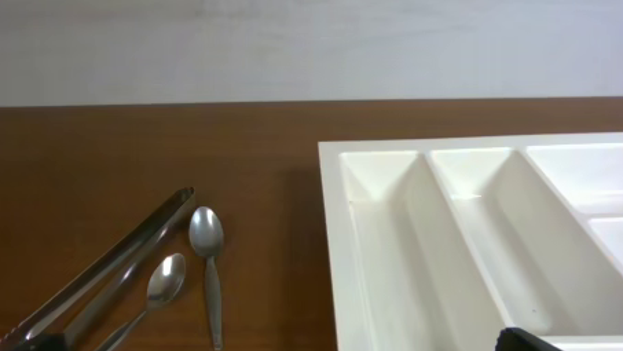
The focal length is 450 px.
1. The point at (13, 108) is how far from the camera?
about 0.639m
2. Please tell me the depth of the point at (314, 114) as seen from the camera.
about 0.588m
3. Tell me the distance from the viewpoint to the point at (94, 223).
about 0.401m
